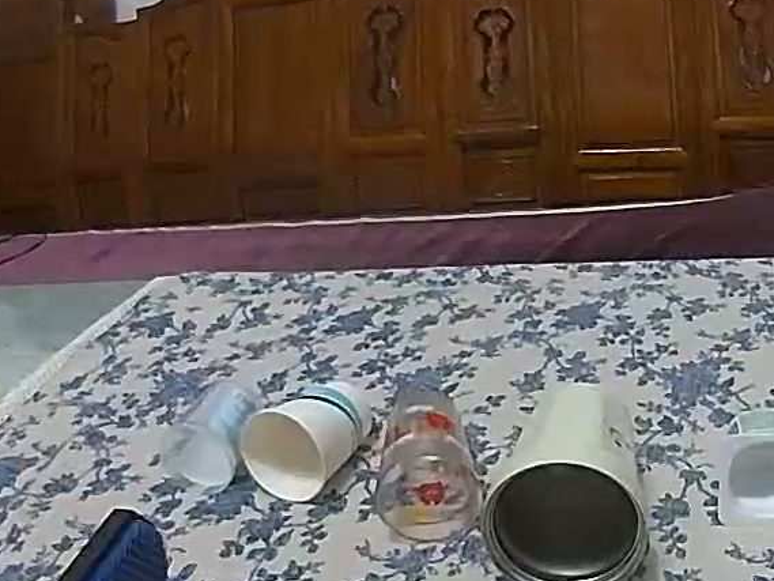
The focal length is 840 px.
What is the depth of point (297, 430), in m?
0.549
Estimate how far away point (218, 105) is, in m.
1.688
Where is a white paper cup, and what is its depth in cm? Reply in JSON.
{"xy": [297, 441], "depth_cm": 55.1}
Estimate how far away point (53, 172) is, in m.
1.790
